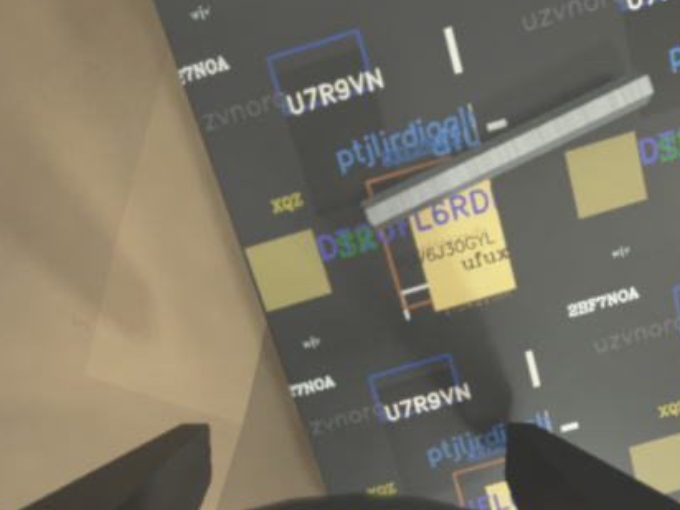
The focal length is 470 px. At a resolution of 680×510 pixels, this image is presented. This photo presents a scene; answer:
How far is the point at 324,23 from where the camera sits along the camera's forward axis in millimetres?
117

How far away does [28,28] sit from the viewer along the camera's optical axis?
0.462ft

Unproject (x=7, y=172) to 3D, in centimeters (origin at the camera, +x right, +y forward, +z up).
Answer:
(-9.7, 14.7, 2.4)

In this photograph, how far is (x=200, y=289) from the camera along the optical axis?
14.9cm

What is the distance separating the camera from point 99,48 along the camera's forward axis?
0.140 meters

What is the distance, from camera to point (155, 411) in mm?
156

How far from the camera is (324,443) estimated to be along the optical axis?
13.2 centimetres

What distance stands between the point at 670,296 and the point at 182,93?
0.486ft

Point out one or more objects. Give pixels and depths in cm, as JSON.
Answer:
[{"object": "book", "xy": [537, 261], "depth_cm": 12.2}]

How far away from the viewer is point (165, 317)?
0.151m

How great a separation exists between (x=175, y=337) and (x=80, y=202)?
4.9cm

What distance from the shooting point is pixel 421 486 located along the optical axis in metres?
0.133

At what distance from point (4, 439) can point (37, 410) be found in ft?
0.052

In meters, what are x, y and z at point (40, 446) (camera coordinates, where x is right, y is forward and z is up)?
(-0.098, 0.159, -0.063)

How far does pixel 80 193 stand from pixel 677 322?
0.175 m
